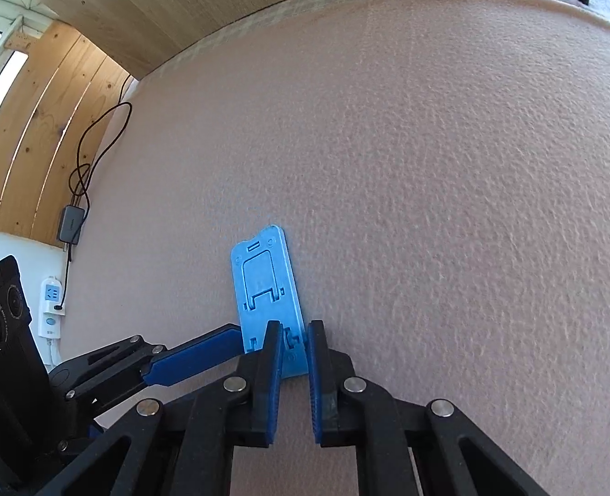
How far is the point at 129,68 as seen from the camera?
1.237 ft

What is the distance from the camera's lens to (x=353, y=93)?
0.474 feet

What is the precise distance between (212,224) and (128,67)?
0.462m

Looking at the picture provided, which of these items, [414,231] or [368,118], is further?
[368,118]

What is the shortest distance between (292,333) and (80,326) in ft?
1.255

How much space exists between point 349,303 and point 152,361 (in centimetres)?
10.4

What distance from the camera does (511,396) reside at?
7.7 centimetres

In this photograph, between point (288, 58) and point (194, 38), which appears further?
point (194, 38)

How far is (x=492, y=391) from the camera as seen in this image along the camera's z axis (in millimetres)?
82

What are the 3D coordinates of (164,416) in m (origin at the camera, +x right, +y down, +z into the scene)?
(-0.039, 0.047, 0.061)

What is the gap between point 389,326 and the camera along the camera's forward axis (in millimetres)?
110

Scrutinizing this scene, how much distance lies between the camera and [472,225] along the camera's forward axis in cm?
10.1

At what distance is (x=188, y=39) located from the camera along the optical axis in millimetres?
298

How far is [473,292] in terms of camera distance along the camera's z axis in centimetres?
9.6

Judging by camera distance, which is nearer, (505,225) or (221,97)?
(505,225)

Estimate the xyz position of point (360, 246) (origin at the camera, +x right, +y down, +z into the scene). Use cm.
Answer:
(2.5, -0.1, 12.5)

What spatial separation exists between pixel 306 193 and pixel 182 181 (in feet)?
0.411
